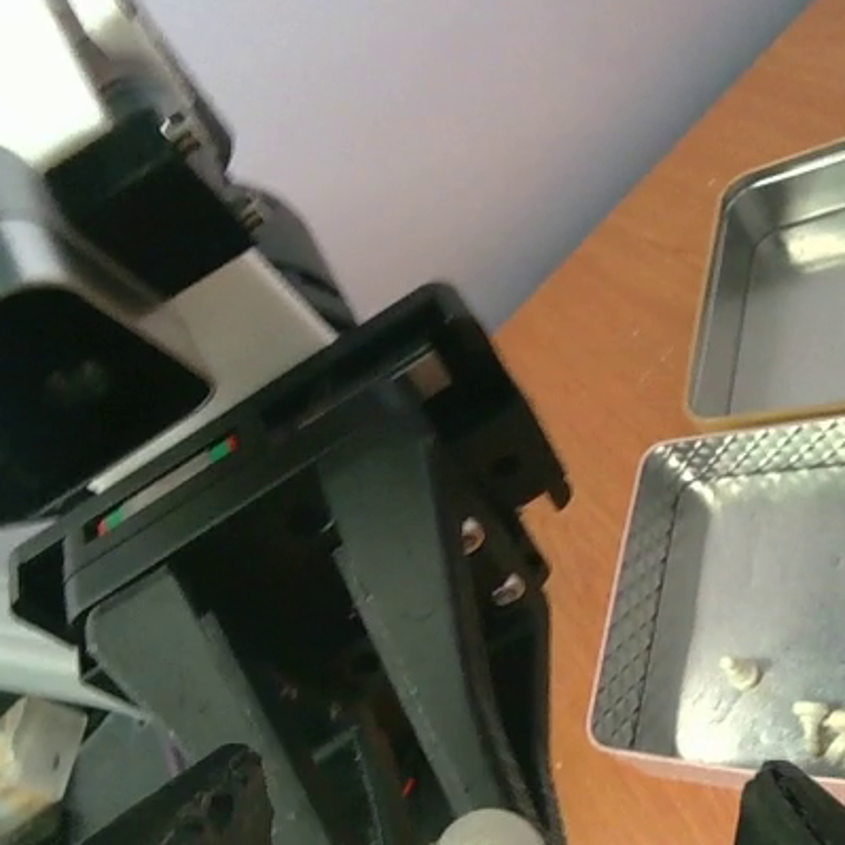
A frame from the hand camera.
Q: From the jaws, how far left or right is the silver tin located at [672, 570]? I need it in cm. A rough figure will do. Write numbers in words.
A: nine centimetres right
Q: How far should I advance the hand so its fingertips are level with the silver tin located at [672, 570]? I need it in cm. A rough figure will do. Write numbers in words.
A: thirty-three centimetres
